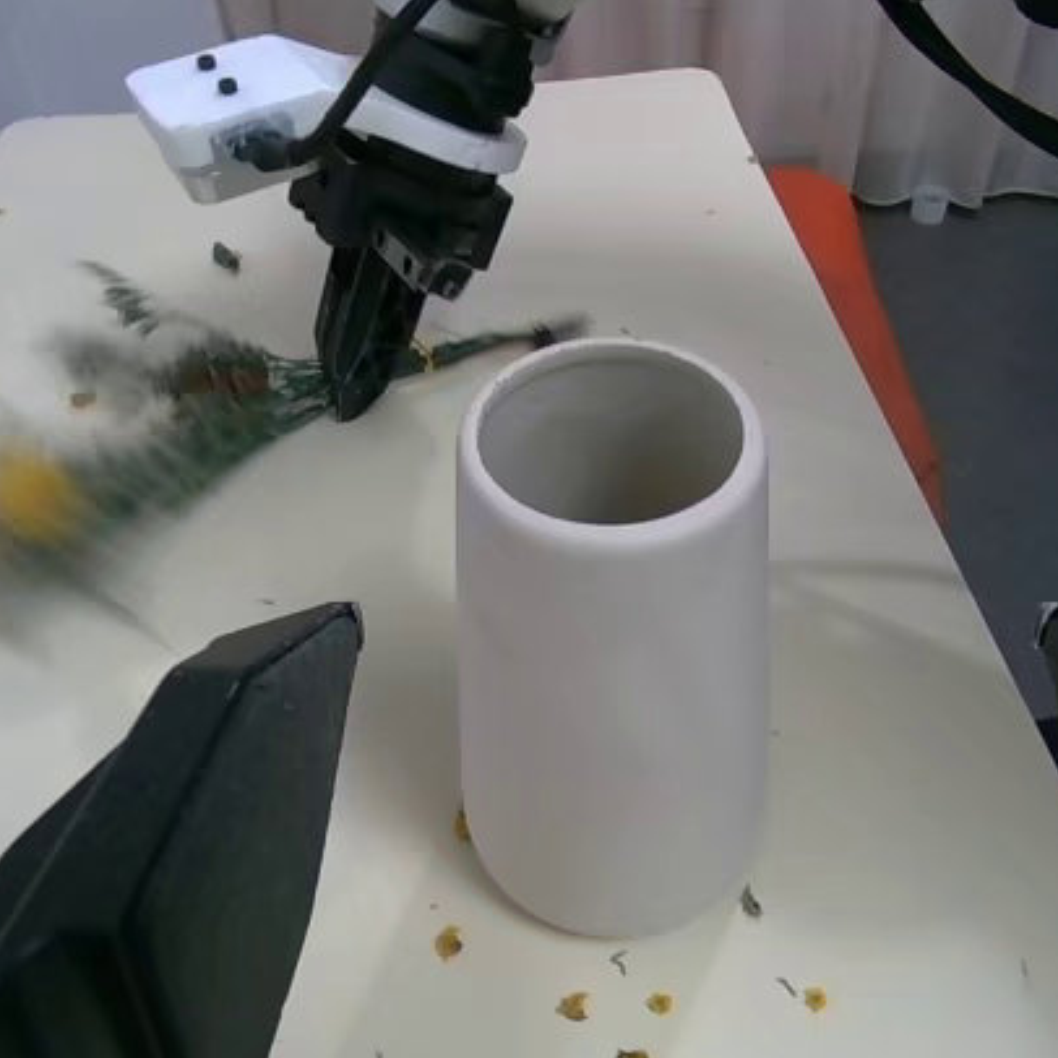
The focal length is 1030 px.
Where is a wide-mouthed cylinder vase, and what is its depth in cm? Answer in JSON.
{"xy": [611, 642], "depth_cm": 18.7}
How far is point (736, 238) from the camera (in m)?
0.492
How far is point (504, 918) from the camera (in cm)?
26.5
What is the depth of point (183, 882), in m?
0.064
